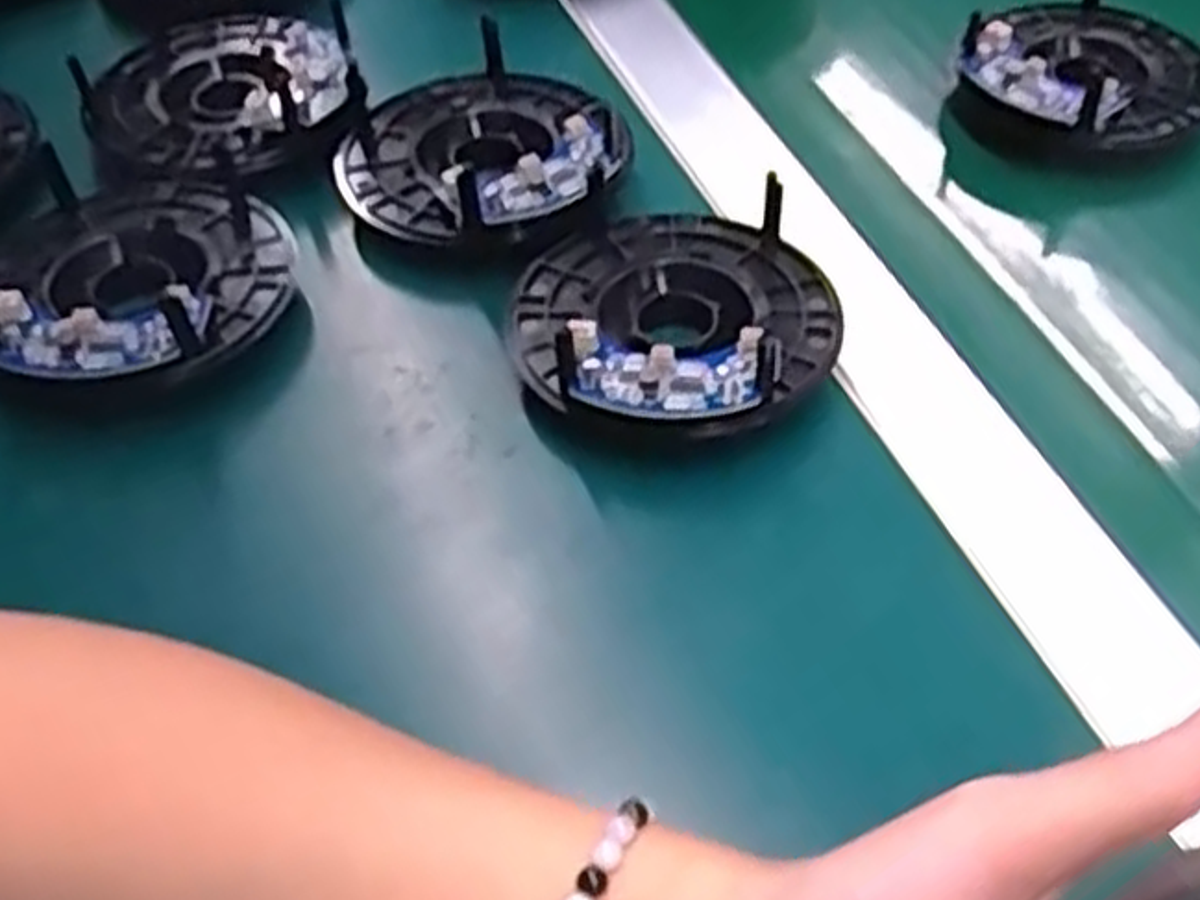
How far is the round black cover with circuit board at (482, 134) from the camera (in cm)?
43.2
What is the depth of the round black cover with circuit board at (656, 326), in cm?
38.2
